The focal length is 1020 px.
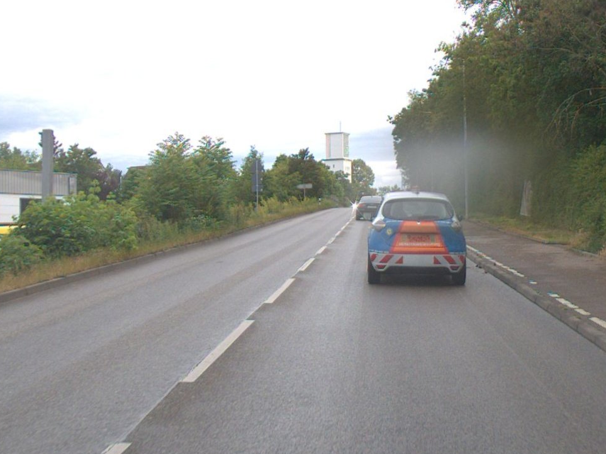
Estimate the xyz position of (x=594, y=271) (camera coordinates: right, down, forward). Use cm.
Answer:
(525, 78, 1799)

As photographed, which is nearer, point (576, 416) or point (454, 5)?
point (576, 416)

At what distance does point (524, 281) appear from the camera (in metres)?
16.7

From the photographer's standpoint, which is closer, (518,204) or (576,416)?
(576,416)

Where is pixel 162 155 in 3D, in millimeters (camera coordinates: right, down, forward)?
(-4480, -2184, 32831)

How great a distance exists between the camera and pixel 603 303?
43.8ft

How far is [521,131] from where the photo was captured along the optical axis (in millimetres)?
41329

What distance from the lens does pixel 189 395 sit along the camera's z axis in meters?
7.81

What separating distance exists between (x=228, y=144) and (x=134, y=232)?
1366 centimetres

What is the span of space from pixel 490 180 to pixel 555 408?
52.0m

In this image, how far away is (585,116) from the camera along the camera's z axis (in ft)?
112

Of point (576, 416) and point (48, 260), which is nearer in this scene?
point (576, 416)

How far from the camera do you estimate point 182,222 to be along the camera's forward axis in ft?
109

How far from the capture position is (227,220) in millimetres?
41940

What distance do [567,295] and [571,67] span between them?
1992cm

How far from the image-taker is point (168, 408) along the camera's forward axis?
7.29m

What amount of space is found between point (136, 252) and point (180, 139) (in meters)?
12.8

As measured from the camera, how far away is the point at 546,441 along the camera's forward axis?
21.1 feet

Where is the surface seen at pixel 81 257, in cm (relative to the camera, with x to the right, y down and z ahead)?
(-429, 56, 2019)

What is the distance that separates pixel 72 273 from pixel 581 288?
8.89 meters

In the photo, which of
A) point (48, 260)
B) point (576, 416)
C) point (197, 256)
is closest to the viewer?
point (576, 416)

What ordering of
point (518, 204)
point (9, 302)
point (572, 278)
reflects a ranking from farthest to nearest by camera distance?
point (518, 204) → point (572, 278) → point (9, 302)

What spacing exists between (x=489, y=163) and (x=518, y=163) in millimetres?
12402
